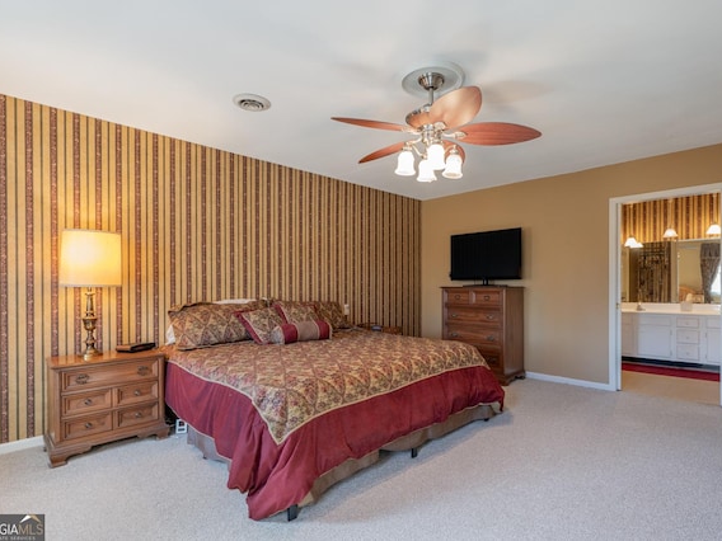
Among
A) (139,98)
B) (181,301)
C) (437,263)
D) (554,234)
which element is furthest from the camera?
(437,263)

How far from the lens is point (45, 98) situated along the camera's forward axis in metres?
2.91

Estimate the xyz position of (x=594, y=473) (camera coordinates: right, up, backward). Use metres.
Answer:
(1.44, -1.25, -2.45)

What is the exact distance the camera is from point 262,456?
204cm

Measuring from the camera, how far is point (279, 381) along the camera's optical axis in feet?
7.30

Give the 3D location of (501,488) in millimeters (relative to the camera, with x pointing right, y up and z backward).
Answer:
(808, -1250, -2294)

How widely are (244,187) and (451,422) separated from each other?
296 cm

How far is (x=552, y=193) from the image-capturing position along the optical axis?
476 cm

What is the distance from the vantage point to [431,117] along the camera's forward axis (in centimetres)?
224

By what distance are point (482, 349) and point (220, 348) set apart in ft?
9.76

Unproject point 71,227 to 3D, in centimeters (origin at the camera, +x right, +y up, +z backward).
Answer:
(-219, 32, -312)

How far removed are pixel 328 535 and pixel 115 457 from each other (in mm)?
1738

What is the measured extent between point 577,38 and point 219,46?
191cm

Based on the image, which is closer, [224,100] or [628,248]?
[224,100]

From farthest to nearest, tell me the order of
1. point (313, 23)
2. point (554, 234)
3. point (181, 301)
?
point (554, 234)
point (181, 301)
point (313, 23)

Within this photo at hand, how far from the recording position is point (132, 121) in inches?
130

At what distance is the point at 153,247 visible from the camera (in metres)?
3.57

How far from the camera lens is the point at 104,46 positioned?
2.23 metres

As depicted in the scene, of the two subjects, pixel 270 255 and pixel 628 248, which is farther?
pixel 628 248

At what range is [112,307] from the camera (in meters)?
3.32

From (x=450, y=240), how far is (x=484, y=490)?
3832 mm

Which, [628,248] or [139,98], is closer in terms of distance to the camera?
[139,98]

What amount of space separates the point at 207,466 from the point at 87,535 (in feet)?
2.51
